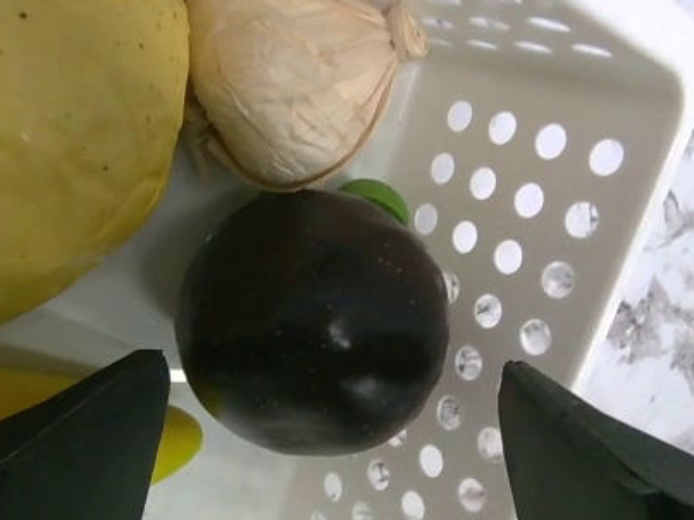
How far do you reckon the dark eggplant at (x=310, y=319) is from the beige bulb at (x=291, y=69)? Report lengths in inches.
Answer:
~1.9 inches
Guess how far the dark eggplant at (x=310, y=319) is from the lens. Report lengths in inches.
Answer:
~5.2 inches
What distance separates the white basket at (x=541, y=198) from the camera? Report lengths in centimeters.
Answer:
~16.2 centimeters
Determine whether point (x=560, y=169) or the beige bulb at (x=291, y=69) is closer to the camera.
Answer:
the beige bulb at (x=291, y=69)
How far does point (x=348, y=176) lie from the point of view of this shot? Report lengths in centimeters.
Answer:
~19.4 centimeters
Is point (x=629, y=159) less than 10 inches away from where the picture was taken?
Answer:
yes
